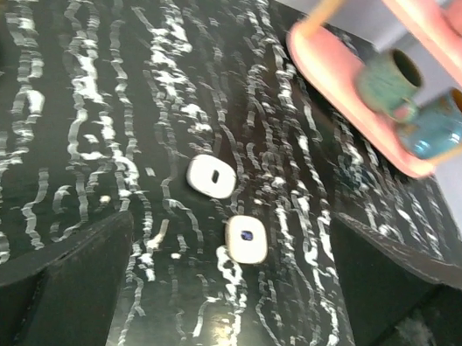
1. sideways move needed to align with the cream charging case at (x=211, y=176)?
26 mm to the left
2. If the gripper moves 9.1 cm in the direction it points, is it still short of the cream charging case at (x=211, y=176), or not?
Yes
